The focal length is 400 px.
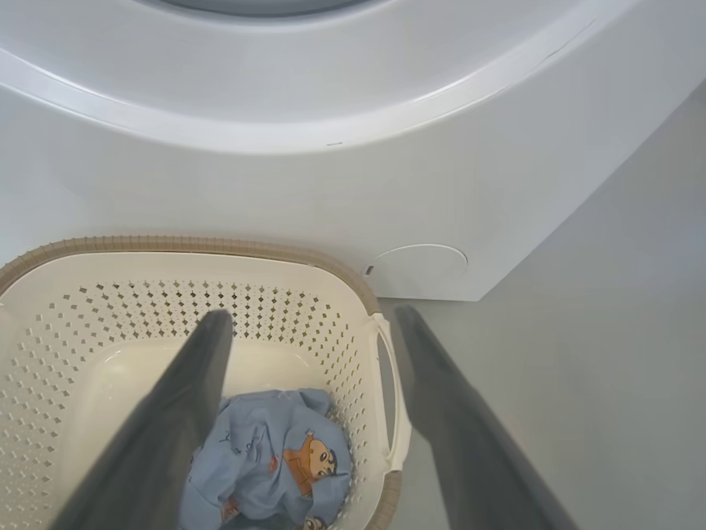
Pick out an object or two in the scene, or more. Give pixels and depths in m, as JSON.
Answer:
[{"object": "clothes", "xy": [274, 453], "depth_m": 0.325}, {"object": "basket", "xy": [167, 244], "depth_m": 0.313}]

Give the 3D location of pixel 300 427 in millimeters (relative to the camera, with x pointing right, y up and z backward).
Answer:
(-45, -139, -346)

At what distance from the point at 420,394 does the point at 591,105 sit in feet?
0.85

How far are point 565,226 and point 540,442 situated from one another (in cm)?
33.7

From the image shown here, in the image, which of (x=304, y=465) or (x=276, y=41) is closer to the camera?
(x=276, y=41)

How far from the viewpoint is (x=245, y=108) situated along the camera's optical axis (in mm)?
256

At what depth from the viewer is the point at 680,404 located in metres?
0.51

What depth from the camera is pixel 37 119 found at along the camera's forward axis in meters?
0.22

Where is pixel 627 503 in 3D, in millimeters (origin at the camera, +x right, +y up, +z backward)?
(282, -246, -434)

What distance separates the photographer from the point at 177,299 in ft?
1.17

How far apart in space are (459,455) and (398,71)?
0.763 ft

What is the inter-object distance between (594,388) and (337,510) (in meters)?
0.35

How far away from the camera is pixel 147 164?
26.6 centimetres

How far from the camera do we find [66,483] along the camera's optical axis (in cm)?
32.1

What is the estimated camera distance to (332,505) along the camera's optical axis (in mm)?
308

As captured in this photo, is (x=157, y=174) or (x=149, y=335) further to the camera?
(x=149, y=335)

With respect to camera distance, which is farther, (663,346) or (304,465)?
(663,346)

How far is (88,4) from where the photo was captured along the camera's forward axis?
190 mm
